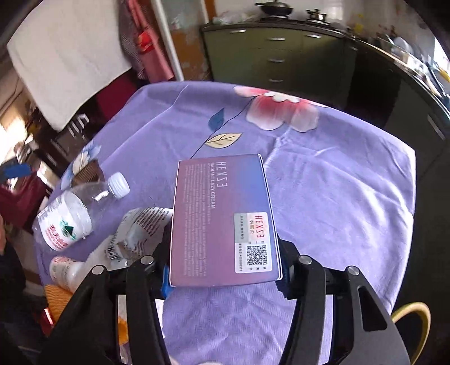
Say the depth of the purple box. Answer in m. Round it.
Roughly 0.08 m

I'm curious how wide the purple box is. Answer in m. Round it.
Roughly 0.05 m

